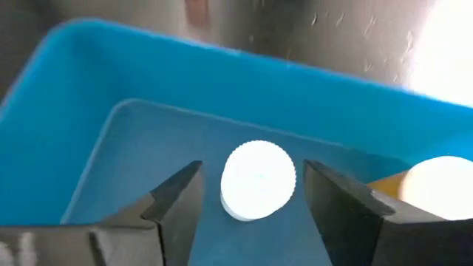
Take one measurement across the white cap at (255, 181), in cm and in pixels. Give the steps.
Real size ≈ 3.0 cm
Opposite edges: (221, 181), (295, 181)
Size in pixels = 295 − 221 = 74 px
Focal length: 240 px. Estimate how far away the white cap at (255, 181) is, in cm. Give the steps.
Depth = focal length × real size / size in pixels = 240 × 3.0 / 74 = 9.7 cm
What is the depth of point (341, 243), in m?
0.076
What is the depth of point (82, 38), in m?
0.120
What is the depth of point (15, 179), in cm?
10.9
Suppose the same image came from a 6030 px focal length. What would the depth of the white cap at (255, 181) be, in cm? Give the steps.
Depth = focal length × real size / size in pixels = 6030 × 3.0 / 74 = 244.5 cm
